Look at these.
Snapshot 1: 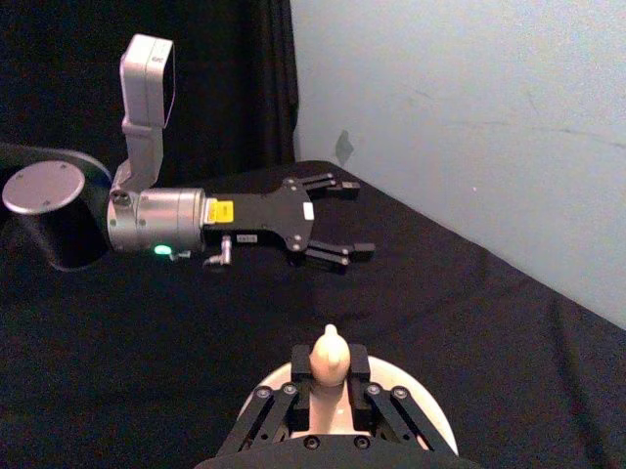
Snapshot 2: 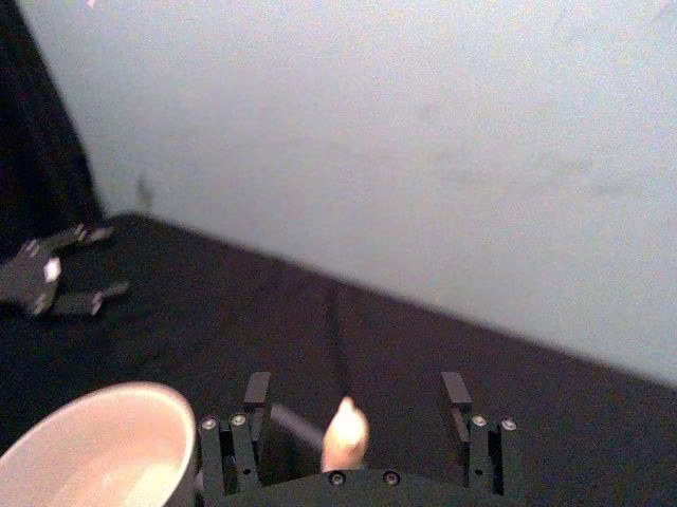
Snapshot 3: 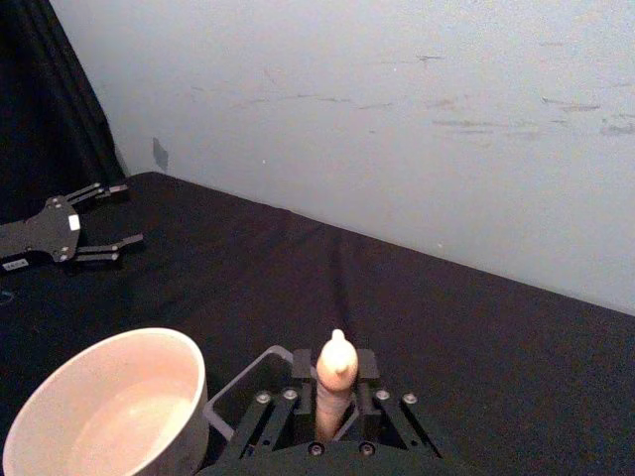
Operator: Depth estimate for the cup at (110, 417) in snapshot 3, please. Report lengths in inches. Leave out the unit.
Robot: 12.6
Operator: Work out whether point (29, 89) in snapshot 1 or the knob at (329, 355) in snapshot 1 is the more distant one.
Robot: point (29, 89) in snapshot 1
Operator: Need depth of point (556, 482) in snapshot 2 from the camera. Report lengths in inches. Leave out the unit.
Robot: 11.7
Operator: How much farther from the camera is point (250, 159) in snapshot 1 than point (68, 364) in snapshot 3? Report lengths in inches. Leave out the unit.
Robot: 26.9
